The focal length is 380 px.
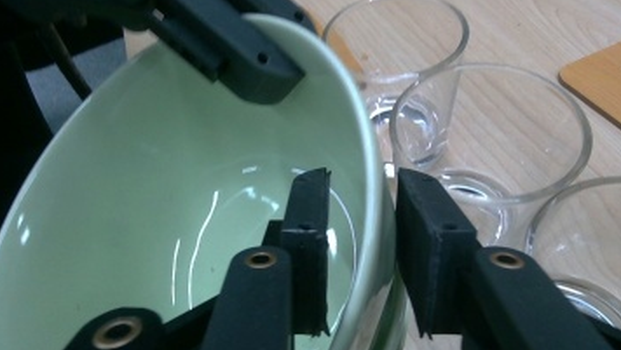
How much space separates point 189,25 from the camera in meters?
0.10

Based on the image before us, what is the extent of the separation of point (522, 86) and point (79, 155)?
0.589 feet

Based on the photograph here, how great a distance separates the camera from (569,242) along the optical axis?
0.584 ft

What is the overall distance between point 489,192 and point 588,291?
6.8 cm

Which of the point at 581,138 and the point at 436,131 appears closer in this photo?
the point at 581,138

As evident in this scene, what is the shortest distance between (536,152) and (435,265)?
0.15m

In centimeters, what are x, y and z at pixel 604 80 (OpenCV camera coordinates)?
(20.2, -6.5, 24.7)

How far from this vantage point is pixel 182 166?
15.7cm

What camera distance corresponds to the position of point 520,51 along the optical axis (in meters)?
0.28

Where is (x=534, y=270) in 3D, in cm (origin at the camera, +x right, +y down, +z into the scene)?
(3.8, 1.6, 6.3)

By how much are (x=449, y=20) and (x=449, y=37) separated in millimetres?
11

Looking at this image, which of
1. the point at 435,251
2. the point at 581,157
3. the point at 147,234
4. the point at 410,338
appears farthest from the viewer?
the point at 410,338

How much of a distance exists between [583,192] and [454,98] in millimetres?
93

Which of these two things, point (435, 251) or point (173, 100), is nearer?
point (435, 251)

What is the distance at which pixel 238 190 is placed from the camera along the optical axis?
163 mm

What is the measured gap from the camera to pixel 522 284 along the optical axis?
0.06m

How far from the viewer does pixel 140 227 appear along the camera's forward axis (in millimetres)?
157

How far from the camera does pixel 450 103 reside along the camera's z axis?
20.4cm

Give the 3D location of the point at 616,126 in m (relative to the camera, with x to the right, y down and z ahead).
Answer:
(0.194, -0.031, 0.228)

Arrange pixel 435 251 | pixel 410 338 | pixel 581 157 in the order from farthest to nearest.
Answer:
pixel 410 338 > pixel 581 157 > pixel 435 251

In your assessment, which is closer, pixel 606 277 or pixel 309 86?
pixel 309 86

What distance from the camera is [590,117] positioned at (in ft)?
0.78

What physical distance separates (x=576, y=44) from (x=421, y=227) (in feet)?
0.96
